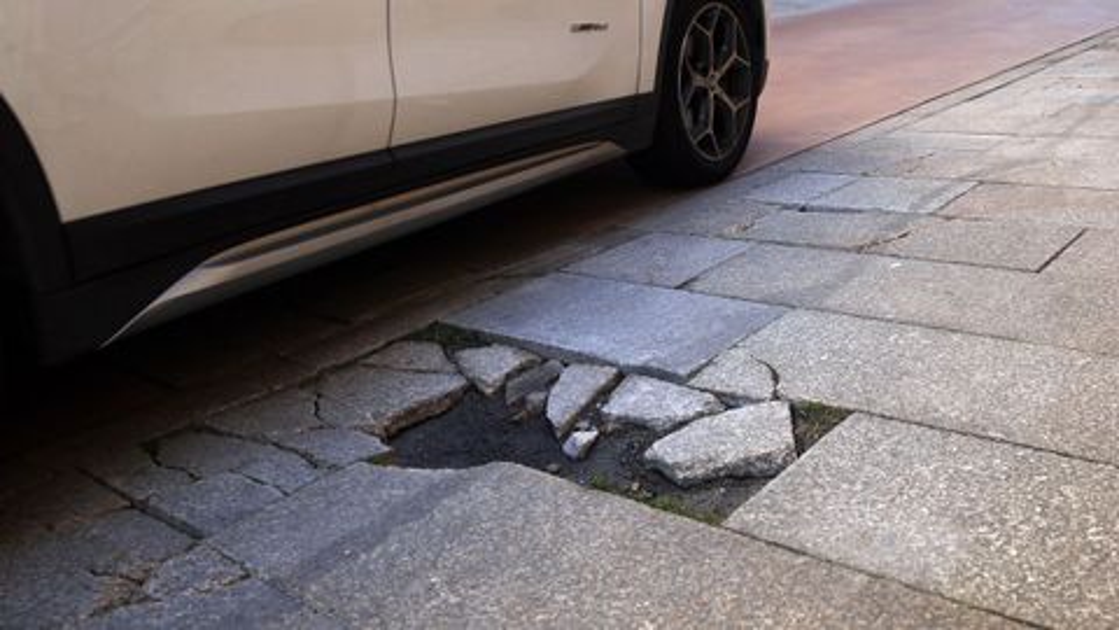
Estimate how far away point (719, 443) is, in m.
2.807
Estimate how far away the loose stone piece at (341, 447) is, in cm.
306.4
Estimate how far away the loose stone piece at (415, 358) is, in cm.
360.9
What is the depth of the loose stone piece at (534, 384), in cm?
336.7
